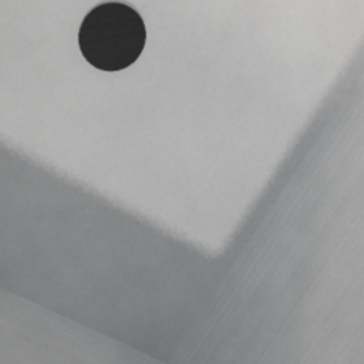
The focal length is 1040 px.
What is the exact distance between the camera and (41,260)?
0.322 meters

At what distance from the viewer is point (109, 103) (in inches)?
12.25

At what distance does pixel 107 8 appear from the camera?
29.8cm

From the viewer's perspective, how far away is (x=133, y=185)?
0.324m

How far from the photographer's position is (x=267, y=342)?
31.4cm

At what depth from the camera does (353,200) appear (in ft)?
1.022
